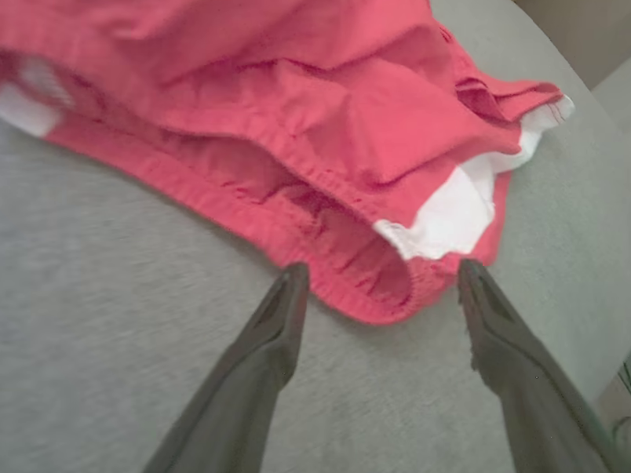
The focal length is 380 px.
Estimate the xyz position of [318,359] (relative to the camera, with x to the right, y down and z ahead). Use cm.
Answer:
(0.1, 5.4, 16.9)

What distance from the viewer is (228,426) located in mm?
65

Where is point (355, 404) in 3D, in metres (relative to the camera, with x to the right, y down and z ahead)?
(0.018, 0.075, 0.169)

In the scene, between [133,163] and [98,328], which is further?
[133,163]

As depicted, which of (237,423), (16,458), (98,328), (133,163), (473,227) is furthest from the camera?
(473,227)

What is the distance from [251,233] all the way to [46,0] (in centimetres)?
10.5

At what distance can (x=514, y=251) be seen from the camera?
10.00 inches

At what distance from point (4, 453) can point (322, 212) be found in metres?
0.13

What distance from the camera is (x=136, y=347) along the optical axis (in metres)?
0.14

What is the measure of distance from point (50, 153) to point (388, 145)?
143mm

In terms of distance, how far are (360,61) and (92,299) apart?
0.556 ft

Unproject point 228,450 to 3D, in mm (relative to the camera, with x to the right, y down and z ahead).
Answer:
(-14, 34, 63)

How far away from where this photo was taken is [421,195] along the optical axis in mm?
193

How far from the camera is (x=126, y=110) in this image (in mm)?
163

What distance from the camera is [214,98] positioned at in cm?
17.6

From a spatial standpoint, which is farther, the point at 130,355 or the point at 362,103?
the point at 362,103

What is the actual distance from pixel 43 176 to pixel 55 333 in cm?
6.0

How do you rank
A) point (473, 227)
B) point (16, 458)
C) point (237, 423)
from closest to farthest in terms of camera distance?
1. point (237, 423)
2. point (16, 458)
3. point (473, 227)

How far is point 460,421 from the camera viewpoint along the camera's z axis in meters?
0.19

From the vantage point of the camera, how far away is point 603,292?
29.3cm

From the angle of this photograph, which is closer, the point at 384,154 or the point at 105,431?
the point at 105,431

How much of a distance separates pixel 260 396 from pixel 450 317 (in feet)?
0.53

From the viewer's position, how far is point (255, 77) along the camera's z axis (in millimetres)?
186
